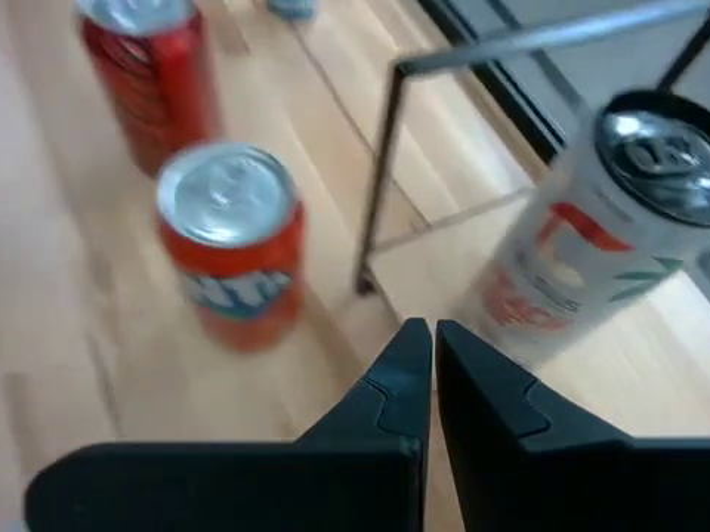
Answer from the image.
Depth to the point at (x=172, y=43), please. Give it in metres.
0.258 m
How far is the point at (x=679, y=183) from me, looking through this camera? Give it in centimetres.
13.4 cm
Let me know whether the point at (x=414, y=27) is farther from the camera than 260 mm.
Yes
